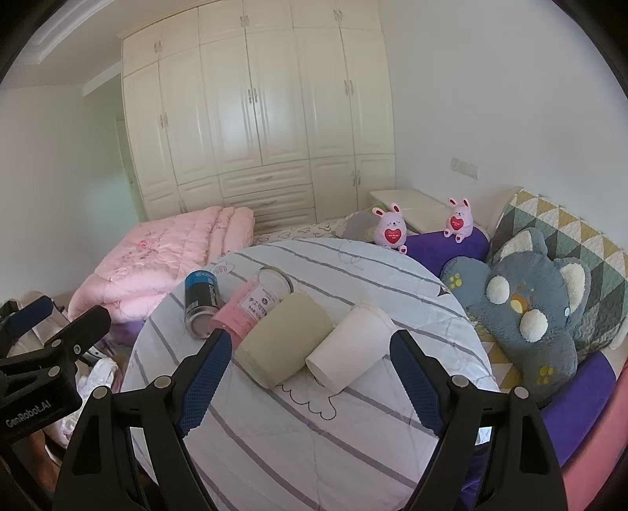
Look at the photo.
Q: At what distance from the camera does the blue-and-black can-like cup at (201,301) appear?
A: roughly 323 mm
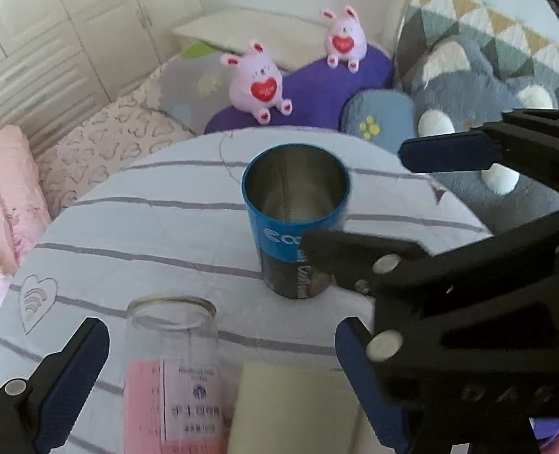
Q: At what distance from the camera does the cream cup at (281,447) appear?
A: roughly 139 mm
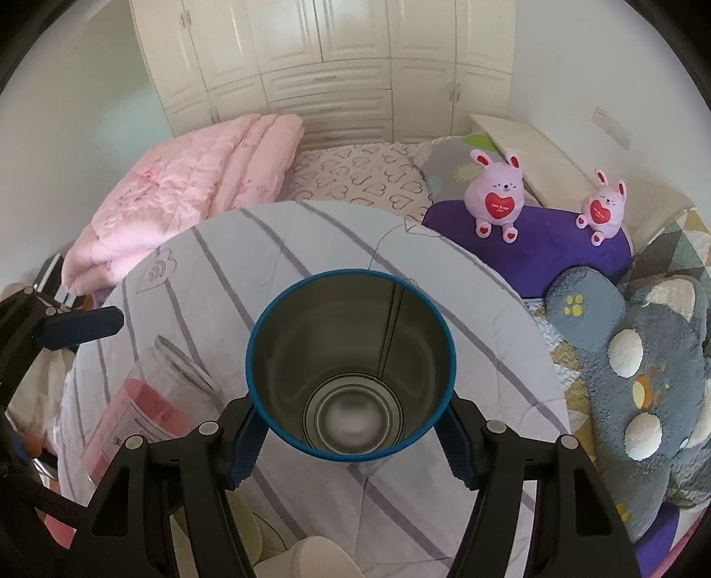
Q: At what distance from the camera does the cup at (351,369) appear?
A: roughly 134 mm
